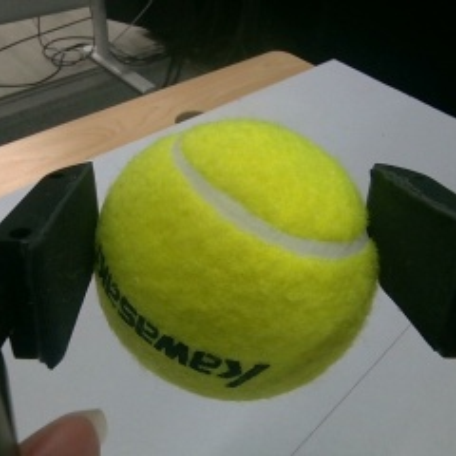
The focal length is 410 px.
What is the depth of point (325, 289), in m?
0.08
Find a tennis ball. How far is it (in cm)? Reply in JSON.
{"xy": [236, 270], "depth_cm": 7.4}
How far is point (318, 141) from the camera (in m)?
0.45
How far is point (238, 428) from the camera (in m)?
0.24
